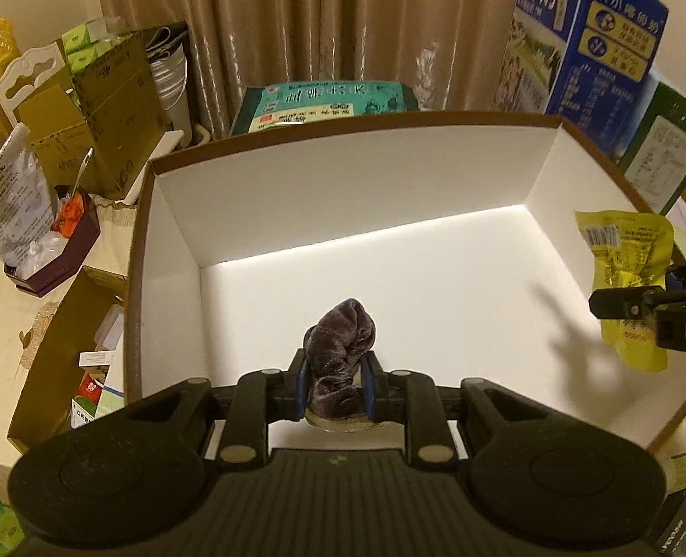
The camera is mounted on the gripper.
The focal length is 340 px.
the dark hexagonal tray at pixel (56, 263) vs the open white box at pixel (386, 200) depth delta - 279 millimeters
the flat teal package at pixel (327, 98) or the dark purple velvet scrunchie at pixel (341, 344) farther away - the flat teal package
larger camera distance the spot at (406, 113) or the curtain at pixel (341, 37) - the curtain at pixel (341, 37)
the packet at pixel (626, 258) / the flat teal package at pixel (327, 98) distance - 337 millimeters
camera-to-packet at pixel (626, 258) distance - 145 millimeters
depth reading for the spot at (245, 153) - 195 millimeters
